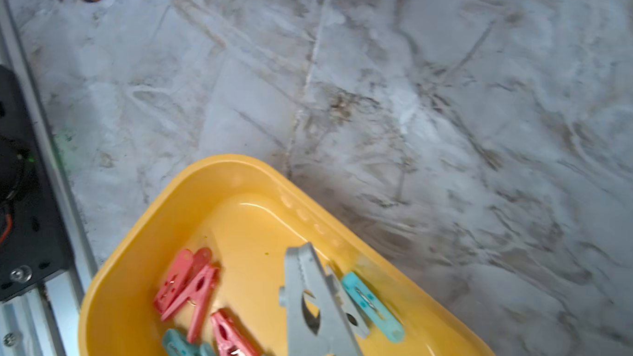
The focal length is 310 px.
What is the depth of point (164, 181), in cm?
27.2
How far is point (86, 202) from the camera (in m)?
0.275
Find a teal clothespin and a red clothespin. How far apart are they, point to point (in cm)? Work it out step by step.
Teal clothespin: pixel (361, 294), depth ≈ 22.7 cm
Red clothespin: pixel (228, 339), depth ≈ 23.3 cm
Offset in the image plane ≈ 10.3 cm
Depth offset = 23.3 − 22.7 = 0.6 cm
Total distance = √(offset in the image plane² + depth offset²) = √(10.3² + 0.6²) = 10.3 cm
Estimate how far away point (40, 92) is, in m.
0.298
